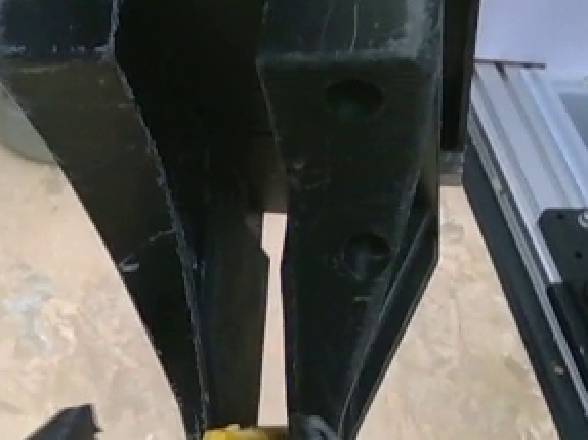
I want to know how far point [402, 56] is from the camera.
10.2cm.

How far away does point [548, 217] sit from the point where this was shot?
65.7cm.

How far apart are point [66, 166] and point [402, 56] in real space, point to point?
5.9cm.

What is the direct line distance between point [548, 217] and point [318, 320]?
55.1cm.

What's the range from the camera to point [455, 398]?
53.0cm.

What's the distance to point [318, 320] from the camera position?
14.2cm.

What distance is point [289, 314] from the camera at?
14.6cm.

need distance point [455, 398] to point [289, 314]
41.2cm.

